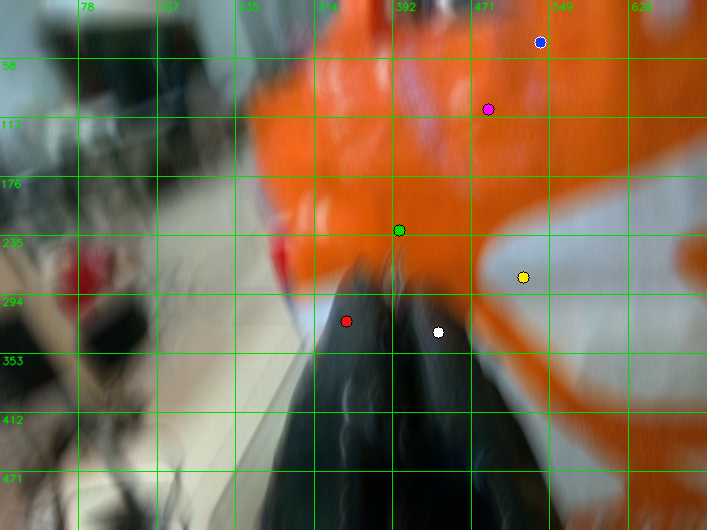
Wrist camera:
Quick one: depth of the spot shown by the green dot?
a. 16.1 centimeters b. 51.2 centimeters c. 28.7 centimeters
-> a
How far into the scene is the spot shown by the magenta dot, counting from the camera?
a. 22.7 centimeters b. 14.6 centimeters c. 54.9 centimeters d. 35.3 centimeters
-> b
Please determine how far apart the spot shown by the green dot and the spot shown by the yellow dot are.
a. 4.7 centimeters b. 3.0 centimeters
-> a
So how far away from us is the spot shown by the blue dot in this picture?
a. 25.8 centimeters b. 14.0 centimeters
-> b
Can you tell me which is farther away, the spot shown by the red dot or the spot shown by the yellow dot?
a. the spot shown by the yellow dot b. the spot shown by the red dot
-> a
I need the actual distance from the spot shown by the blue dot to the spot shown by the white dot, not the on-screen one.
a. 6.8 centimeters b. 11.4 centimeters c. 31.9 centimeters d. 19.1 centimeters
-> b
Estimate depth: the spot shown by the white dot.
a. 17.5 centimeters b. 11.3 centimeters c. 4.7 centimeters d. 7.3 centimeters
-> d
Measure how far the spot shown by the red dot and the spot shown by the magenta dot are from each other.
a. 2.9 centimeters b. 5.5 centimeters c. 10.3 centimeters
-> c
